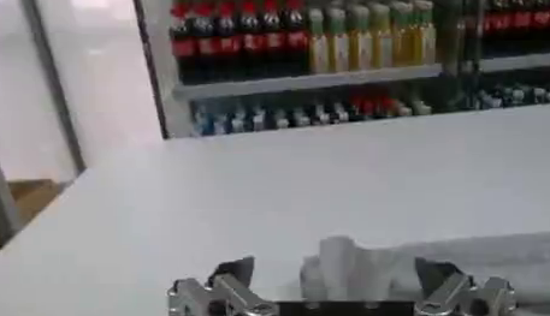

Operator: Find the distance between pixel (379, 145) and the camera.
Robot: 0.51 m
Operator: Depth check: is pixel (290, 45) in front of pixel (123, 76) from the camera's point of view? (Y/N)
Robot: Y
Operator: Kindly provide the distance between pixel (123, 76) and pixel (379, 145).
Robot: 1.70 m
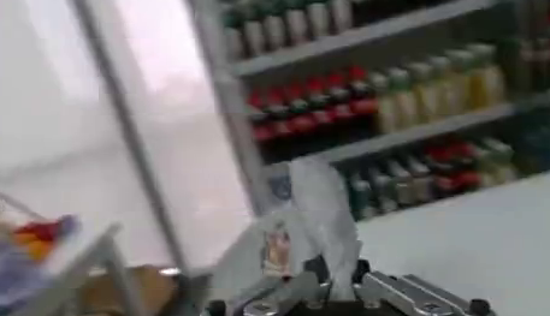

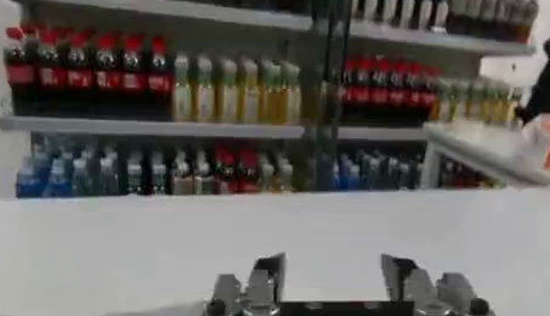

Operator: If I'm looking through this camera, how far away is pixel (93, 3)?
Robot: 1.17 m
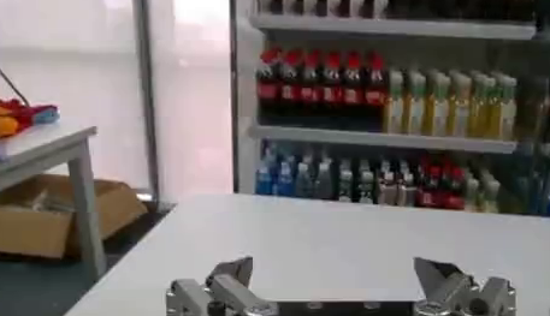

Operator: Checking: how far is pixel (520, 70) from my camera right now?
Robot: 1.26 m
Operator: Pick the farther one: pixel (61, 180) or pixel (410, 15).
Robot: pixel (61, 180)
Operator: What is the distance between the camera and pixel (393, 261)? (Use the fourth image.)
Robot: 0.45 m
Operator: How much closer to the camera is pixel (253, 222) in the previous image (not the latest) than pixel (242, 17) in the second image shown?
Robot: 0.81 m
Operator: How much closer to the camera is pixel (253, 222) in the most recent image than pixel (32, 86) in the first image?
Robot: 1.41 m
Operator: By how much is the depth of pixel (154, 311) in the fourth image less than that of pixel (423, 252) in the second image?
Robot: 0.11 m
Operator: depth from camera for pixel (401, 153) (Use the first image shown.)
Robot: 0.47 m
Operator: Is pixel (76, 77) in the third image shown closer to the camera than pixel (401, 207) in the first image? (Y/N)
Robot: N
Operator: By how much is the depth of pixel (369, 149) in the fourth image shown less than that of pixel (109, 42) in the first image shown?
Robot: 0.32 m
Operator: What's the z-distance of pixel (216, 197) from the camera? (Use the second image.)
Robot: 2.12 m
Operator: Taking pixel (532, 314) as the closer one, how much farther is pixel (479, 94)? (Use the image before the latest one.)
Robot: 1.18 m
